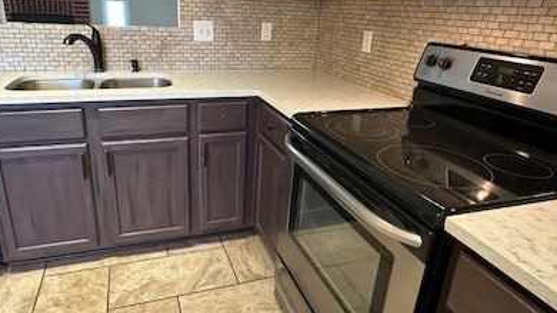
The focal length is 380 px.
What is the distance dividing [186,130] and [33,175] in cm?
72

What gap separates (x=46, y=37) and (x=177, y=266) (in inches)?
56.5

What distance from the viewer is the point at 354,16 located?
215cm

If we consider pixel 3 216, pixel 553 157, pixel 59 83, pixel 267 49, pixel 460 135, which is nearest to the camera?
pixel 553 157

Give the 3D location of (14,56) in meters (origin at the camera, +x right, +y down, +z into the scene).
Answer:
(-1.45, -0.55, 1.97)

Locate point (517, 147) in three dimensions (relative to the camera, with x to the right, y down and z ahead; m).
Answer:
(0.74, -0.03, 1.25)

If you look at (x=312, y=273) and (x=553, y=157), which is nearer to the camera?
(x=553, y=157)

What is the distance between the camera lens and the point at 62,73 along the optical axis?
206 centimetres

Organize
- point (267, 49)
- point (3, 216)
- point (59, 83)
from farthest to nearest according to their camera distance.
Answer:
point (267, 49), point (59, 83), point (3, 216)

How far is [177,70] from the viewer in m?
2.31

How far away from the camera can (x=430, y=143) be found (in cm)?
128

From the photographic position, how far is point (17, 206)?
5.63ft

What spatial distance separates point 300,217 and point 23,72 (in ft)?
5.64

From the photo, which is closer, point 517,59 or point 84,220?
point 517,59

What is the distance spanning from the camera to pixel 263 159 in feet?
6.34

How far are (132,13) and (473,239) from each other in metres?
5.19

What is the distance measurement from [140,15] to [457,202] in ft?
16.5

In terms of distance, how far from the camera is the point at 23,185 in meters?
1.69

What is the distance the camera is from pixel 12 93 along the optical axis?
5.02ft

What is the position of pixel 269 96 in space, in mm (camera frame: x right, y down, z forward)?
(-49, -286, 1792)

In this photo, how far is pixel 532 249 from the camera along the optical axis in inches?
29.4

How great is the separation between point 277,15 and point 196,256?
1561 mm
